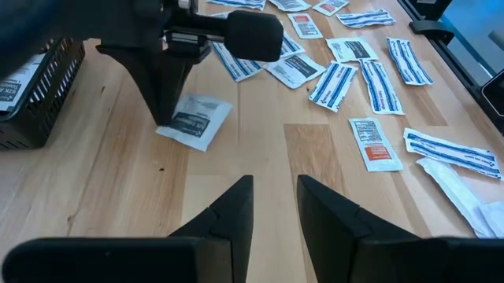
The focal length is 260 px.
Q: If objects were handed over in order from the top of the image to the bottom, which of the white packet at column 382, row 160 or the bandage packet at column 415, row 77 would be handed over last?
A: the white packet
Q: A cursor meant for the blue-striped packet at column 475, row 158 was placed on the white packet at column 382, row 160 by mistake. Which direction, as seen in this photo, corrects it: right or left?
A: right
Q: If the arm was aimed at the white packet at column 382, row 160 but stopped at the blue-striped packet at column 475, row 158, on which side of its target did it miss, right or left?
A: right
